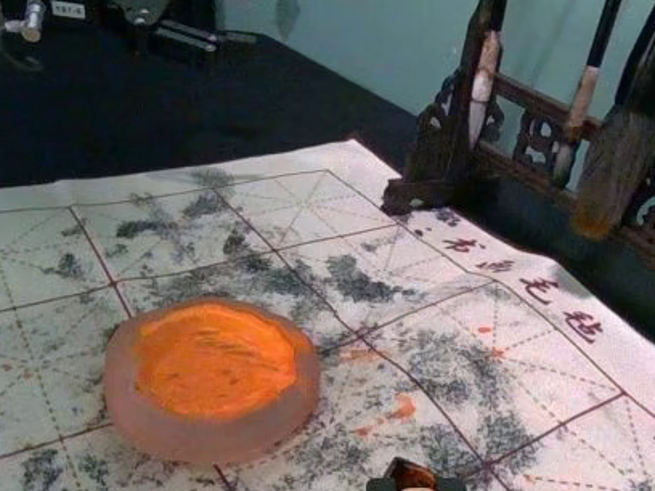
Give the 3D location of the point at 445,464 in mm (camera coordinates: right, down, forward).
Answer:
(50, 92, 257)

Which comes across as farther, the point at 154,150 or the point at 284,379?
the point at 154,150

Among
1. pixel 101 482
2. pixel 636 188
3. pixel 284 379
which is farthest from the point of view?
pixel 636 188

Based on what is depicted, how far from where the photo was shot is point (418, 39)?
635 mm

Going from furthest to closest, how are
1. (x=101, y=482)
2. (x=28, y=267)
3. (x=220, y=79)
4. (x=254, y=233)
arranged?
(x=220, y=79), (x=254, y=233), (x=28, y=267), (x=101, y=482)

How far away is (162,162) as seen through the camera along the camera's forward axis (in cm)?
50.2

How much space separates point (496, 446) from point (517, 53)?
37.8 centimetres

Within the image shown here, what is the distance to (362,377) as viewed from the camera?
11.82 inches

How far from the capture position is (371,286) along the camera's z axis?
37.5cm

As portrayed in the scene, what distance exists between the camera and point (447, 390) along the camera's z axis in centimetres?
29.2

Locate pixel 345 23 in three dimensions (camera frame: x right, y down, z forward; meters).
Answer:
(0.023, -0.252, 0.741)

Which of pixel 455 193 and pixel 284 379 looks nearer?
pixel 284 379

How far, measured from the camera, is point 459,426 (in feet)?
0.900

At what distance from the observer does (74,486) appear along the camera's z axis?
240 mm

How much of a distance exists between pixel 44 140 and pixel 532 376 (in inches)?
16.20

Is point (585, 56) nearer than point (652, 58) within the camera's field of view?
No

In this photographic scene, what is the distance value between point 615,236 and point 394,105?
15.01 inches

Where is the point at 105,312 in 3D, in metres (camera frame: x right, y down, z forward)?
(-0.115, 0.035, 0.337)

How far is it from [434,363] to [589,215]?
0.116 m

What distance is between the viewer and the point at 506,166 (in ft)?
1.355

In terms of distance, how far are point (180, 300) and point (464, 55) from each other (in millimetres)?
243

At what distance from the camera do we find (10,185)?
447 mm

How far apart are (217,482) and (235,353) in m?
0.064
